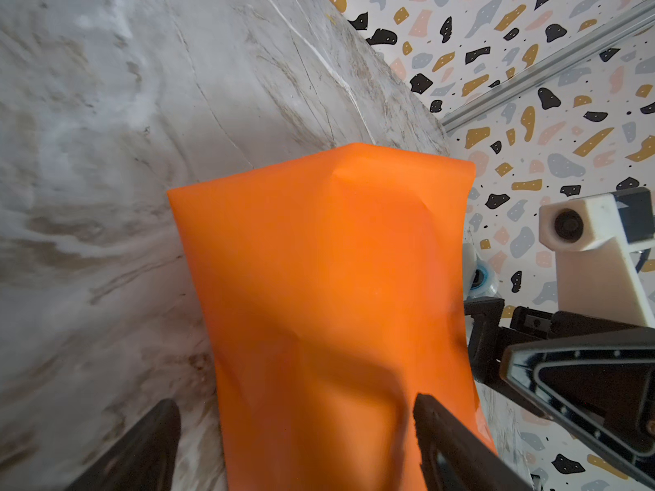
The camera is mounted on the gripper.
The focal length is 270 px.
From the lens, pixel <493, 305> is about 0.24 m away.
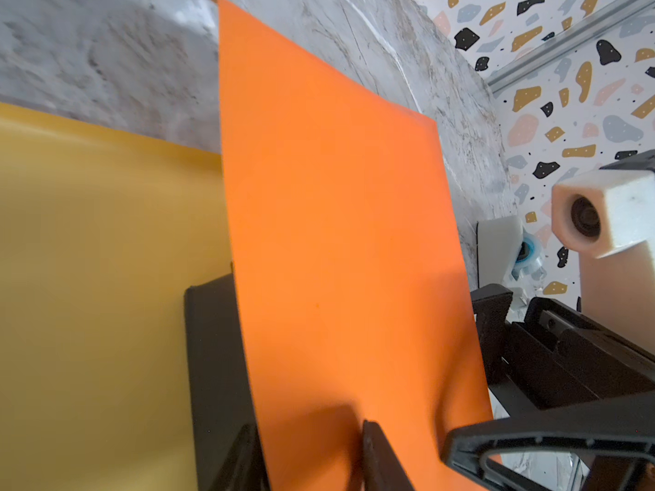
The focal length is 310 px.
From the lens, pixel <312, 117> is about 0.10 m away.
